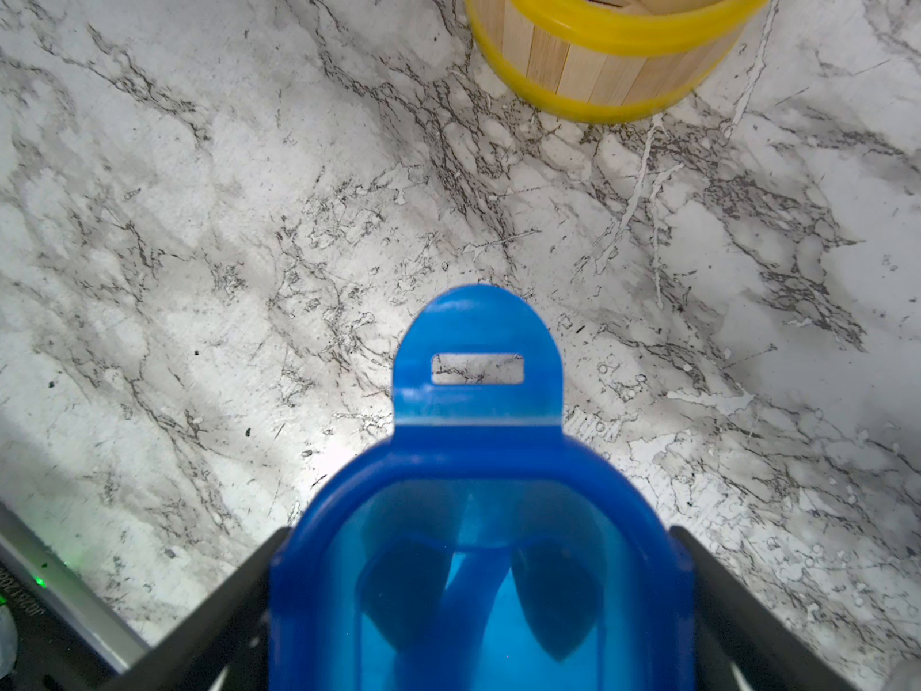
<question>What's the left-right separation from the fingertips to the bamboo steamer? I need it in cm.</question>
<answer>Just about 5.6 cm right.</answer>
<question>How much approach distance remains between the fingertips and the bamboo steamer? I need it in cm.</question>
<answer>15.3 cm or so.</answer>
